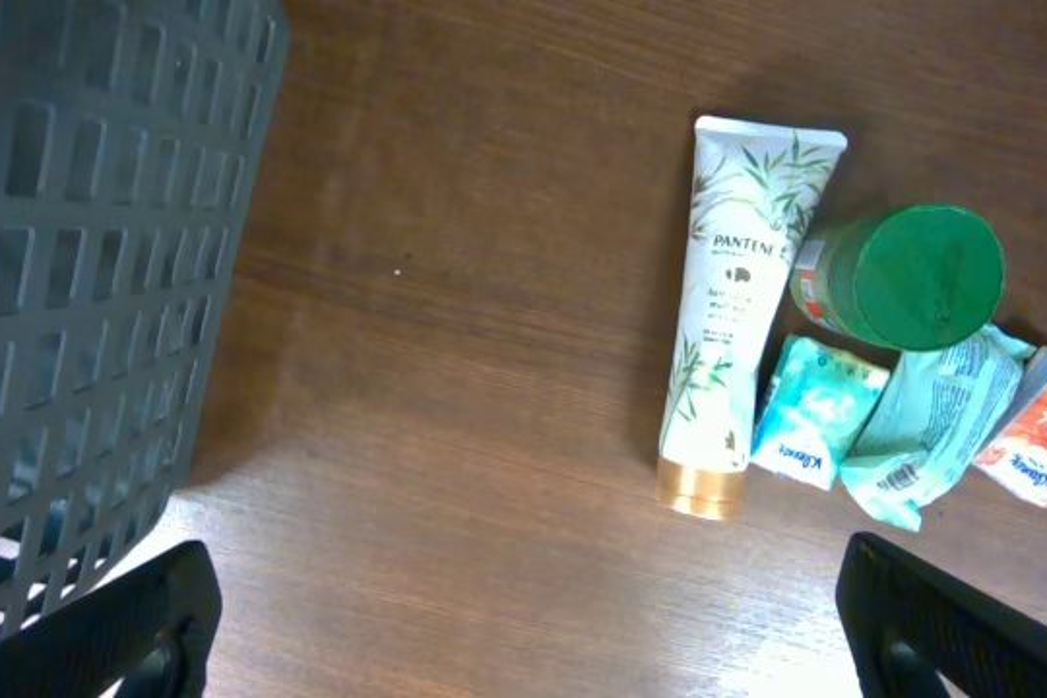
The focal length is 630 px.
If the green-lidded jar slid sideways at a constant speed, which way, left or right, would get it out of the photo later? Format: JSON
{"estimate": "left"}
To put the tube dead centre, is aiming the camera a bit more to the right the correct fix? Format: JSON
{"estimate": "yes"}
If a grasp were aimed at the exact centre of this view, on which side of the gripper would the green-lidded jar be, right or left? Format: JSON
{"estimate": "right"}
